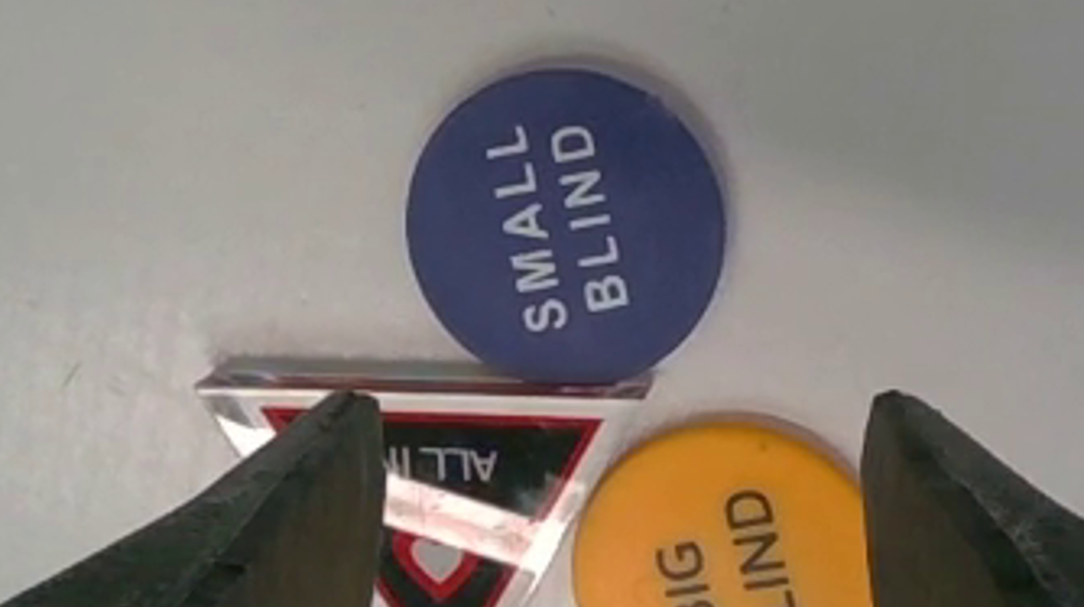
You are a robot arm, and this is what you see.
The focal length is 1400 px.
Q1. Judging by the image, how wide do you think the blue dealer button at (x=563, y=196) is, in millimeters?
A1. Something like 47 millimeters.

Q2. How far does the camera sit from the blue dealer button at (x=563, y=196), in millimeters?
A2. 205 millimeters or so.

